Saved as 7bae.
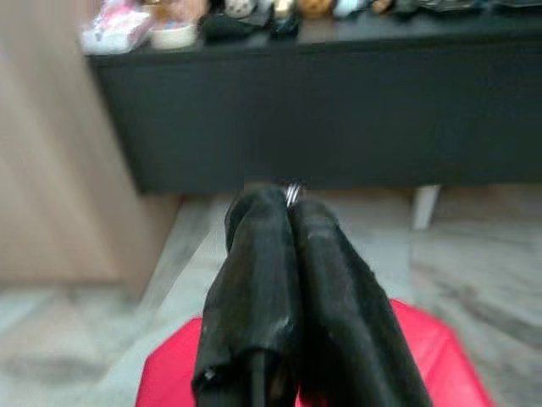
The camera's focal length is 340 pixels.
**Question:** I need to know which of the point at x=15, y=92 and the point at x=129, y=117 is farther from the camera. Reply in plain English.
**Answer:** The point at x=129, y=117 is the more distant one.

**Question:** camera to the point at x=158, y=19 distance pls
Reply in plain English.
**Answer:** Roughly 85.8 centimetres from the viewpoint.

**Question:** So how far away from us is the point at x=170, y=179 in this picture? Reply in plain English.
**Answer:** The camera is 84.5 centimetres from the point at x=170, y=179.

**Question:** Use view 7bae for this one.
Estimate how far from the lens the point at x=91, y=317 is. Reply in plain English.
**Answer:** Maybe 84.2 centimetres.

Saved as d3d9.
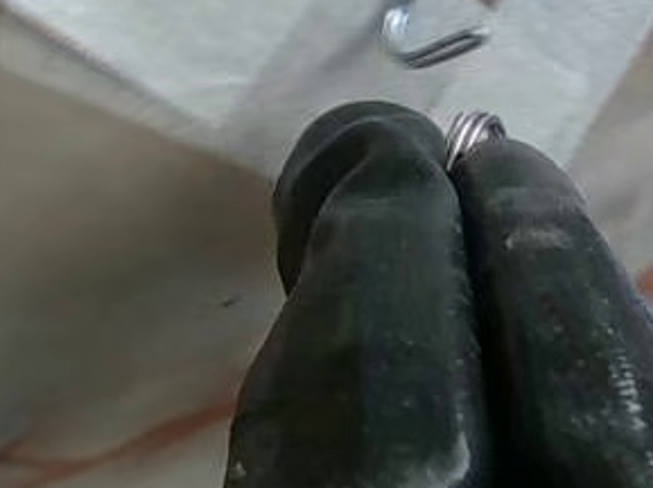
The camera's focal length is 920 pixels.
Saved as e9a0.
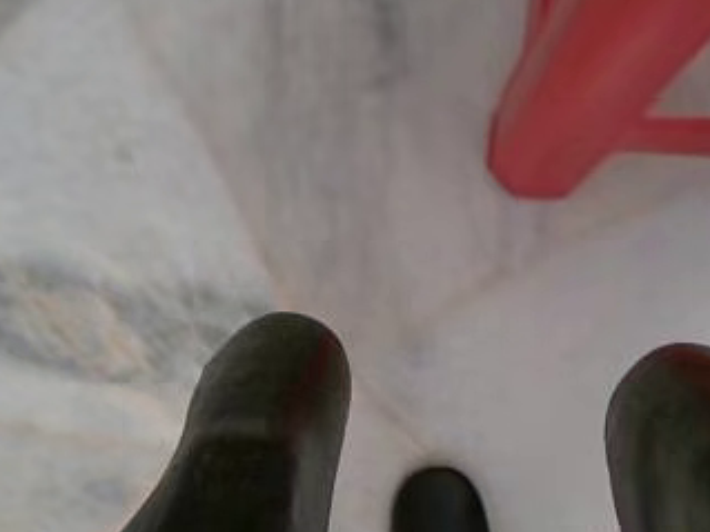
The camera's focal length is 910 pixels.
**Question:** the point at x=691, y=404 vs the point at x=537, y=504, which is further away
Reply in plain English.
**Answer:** That would be the point at x=537, y=504.

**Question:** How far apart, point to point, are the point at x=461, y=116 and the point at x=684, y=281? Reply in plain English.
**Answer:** I'd say 20.4 centimetres.

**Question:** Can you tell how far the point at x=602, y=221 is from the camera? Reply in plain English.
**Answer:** Approximately 65.7 centimetres.

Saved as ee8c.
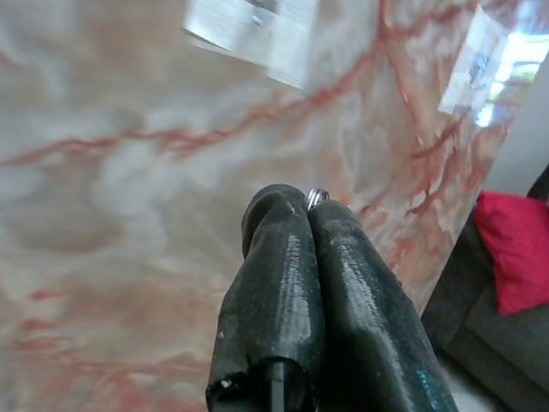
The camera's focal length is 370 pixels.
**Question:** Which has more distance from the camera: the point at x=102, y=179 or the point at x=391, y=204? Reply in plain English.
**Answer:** I think the point at x=391, y=204.

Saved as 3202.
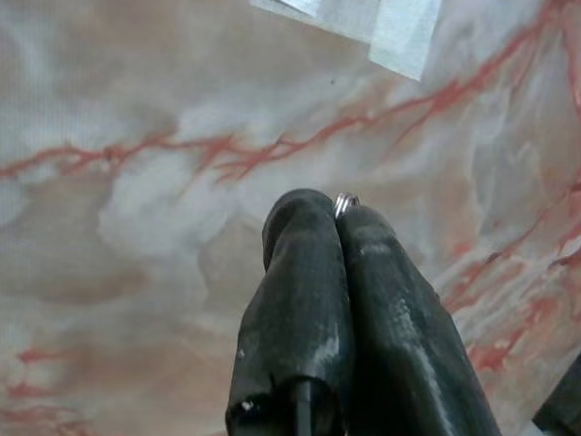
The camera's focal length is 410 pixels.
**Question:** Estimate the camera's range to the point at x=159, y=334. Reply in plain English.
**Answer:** 22.3 centimetres, roughly.

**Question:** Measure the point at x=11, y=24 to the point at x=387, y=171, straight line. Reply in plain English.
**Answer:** Somewhere around 18.7 centimetres.

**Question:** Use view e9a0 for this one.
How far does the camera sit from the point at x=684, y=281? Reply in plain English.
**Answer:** About 64.7 centimetres.

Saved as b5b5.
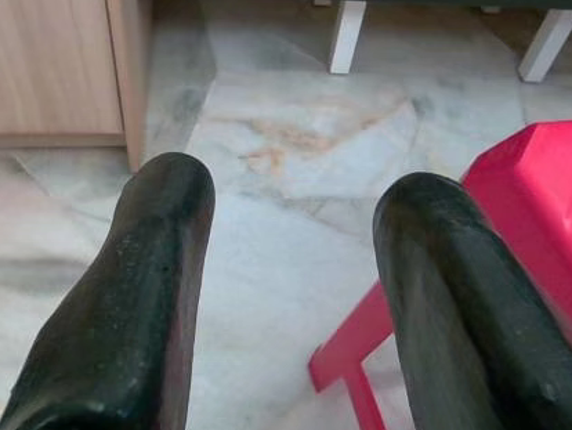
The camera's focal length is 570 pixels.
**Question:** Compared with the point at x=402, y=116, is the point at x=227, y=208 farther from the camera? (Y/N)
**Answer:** N

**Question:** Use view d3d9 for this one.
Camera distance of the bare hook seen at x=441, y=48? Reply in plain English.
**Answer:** The bare hook seen at x=441, y=48 sits about 12.0 centimetres away.

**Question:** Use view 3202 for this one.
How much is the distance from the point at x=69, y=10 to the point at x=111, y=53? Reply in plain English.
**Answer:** Around 1.8 centimetres, point to point.

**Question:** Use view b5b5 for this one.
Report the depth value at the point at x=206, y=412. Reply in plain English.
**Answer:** Depth: 67.0 centimetres.

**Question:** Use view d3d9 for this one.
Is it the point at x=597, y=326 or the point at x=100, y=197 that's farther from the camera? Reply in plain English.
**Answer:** The point at x=100, y=197 is farther.

